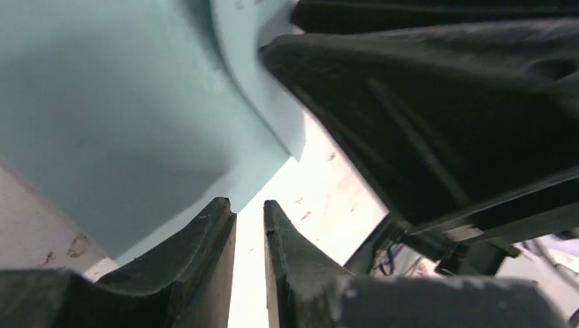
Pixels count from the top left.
Query: Is the surface at column 113, row 179 more remote from the camera than the surface at column 220, row 191? Return a boolean.
Result: false
Query: Depth of the surface at column 409, row 214 minus depth of the surface at column 524, row 149?
Result: I'd say 2.2 centimeters.
Query: How far does the camera sit from the surface at column 295, row 139?
Result: 20.1 centimeters.
Query: What's the distance to the surface at column 346, row 114 from the camera position?
Result: Roughly 13.0 centimeters.
